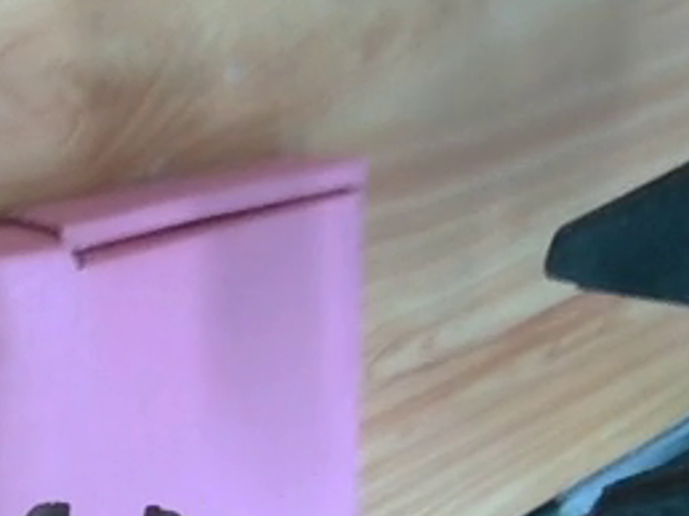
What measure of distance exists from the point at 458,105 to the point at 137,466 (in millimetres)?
145

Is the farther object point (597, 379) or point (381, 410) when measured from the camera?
point (597, 379)

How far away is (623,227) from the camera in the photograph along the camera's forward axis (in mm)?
266

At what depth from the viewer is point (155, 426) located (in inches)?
8.96

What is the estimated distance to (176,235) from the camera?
0.224 m

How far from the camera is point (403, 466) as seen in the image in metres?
0.336

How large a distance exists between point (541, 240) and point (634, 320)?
0.215 feet

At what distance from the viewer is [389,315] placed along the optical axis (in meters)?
0.319

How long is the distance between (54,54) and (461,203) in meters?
0.138

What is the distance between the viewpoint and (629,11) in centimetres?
37.1

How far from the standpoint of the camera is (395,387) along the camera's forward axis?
326mm

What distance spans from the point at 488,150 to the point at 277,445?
11.8cm

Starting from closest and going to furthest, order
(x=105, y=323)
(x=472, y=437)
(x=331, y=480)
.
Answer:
(x=105, y=323) → (x=331, y=480) → (x=472, y=437)

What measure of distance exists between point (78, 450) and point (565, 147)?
0.199 meters

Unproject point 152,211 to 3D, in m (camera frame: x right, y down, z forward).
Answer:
(-0.037, -0.009, 0.220)

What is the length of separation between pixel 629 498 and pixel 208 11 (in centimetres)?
13.4

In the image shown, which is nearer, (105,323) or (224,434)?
(105,323)

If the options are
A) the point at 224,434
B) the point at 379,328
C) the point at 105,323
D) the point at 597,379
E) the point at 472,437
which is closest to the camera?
the point at 105,323

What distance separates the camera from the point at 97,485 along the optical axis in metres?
0.218

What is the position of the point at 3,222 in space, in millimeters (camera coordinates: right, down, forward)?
(-67, -7, 221)

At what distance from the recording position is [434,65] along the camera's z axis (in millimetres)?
313

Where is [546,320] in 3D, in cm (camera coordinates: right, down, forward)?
(6.0, 2.0, 37.3)

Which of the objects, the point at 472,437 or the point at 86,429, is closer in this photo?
the point at 86,429
